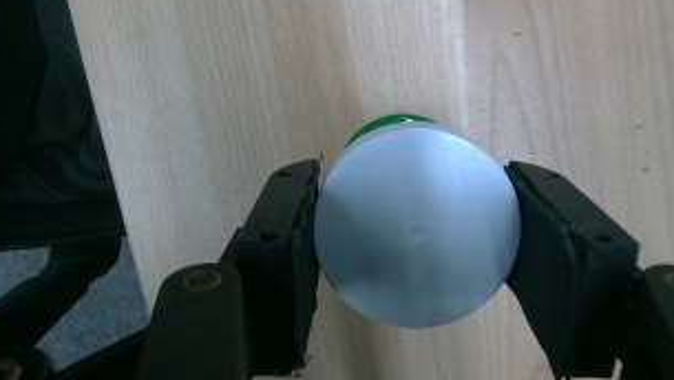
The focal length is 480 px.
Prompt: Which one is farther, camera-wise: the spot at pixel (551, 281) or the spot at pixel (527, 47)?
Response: the spot at pixel (527, 47)

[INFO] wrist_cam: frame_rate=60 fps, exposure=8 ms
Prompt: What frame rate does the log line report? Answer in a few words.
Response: 60 fps

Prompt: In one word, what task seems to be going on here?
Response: Grasping

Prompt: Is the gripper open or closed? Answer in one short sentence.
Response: The gripper is closed around an object.

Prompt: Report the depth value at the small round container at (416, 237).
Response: 0.088 metres

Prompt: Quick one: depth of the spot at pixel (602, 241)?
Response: 0.071 metres

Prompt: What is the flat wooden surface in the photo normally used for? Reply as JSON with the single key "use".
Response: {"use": "putting things on"}

